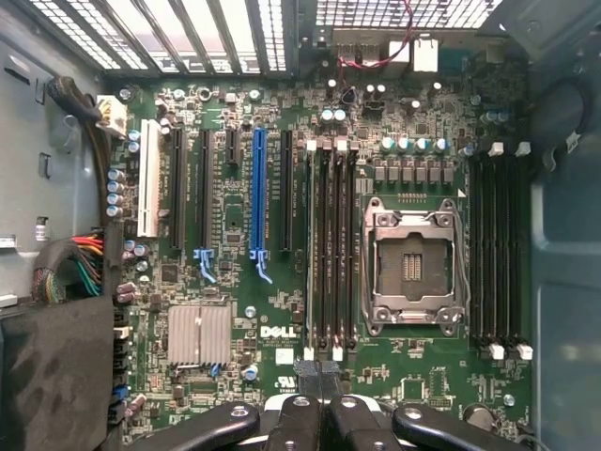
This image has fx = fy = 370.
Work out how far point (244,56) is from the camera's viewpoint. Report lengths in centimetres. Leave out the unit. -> 25.7
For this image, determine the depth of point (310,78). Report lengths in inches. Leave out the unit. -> 11.3
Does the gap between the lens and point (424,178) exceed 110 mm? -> Yes.
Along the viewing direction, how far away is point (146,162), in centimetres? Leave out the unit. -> 27.1
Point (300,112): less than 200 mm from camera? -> No.
